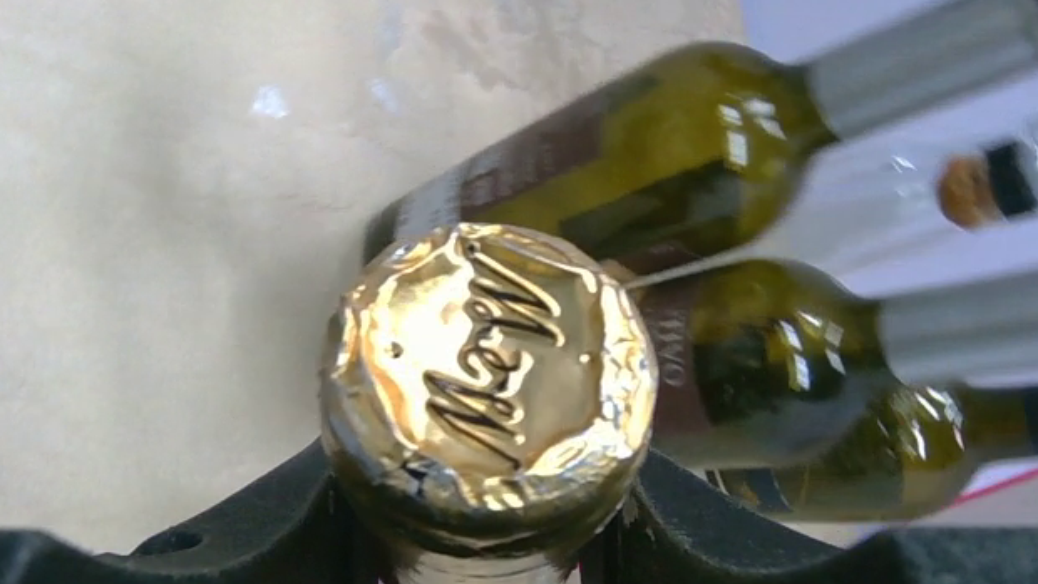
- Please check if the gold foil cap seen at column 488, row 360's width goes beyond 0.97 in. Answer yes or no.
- yes
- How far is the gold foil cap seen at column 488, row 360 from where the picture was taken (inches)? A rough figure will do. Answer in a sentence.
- In camera coordinates, the gold foil cap seen at column 488, row 360 has a depth of 3 in.
